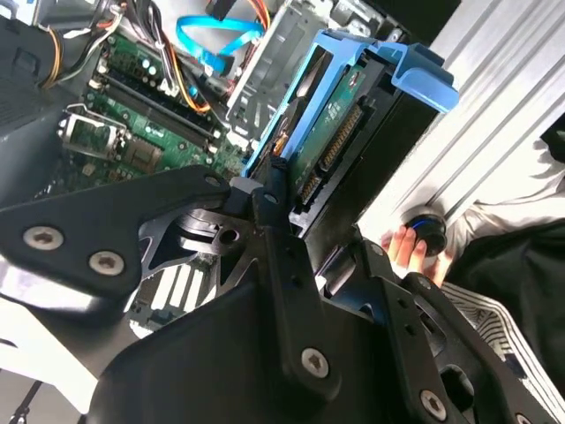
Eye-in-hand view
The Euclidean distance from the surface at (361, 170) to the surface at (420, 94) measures 3.0 centimeters.
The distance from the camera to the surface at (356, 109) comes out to 11.4 centimeters.
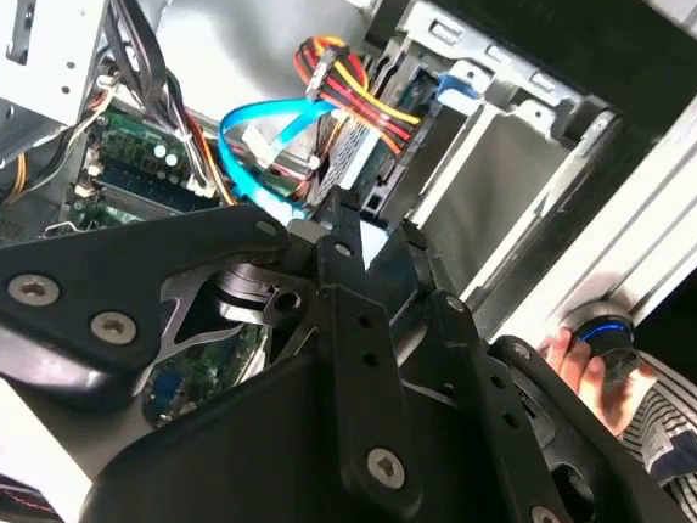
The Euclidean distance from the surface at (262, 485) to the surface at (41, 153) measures 36.6 centimeters.
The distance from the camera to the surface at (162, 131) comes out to 33.9 centimeters.
